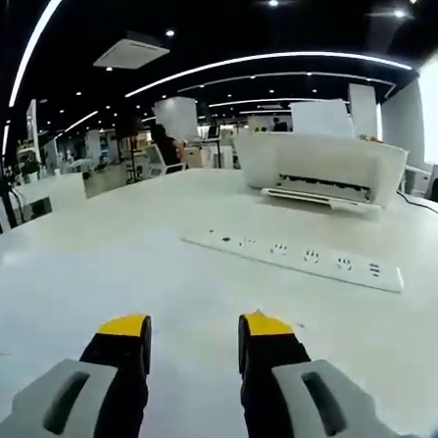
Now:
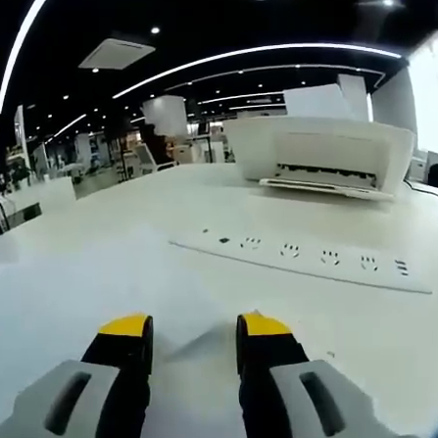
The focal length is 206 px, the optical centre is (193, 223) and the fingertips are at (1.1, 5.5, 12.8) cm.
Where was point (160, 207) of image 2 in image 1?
[170, 209]
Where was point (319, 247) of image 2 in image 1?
[315, 250]
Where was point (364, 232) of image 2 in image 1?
[357, 240]
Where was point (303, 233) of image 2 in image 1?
[300, 238]
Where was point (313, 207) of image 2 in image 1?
[309, 215]
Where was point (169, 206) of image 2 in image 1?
[178, 209]
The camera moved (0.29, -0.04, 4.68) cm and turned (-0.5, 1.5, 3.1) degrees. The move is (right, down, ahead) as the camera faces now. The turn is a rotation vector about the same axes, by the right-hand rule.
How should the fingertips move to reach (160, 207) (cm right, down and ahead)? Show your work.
In image 1: (170, 209)
Lens distortion: small
Corrected for the turn = (170, 209) rotated by (0.5, -1.5, -3.1) degrees = (164, 209)
Shift in x = 164 − 160 = 4 px, too small to triangulate
Depth ≈ 37.1 cm
Right of the camera ≈ -6.1 cm
Down from the camera ≈ -2.9 cm
From the fingertips = (right, down, depth) − fingertips = (-6.1, -2.9, 37.1) − (1.1, 5.5, 12.8) = (-7.2, -8.4, 24.3) cm
Would closing now pinch that exact spot? no
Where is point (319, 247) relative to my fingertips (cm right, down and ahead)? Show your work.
In image 1: (315, 250)
Lens distortion: too large to triangulate
Depth ≈ 18.4 cm
Right of the camera ≈ 13.1 cm
Down from the camera ≈ 2.5 cm
From the fingertips = (right, down, depth) − fingertips = (13.1, 2.5, 18.4) − (1.1, 5.5, 12.8) = (12.0, -3.0, 5.6) cm
Would closing now pinch that exact spot? no
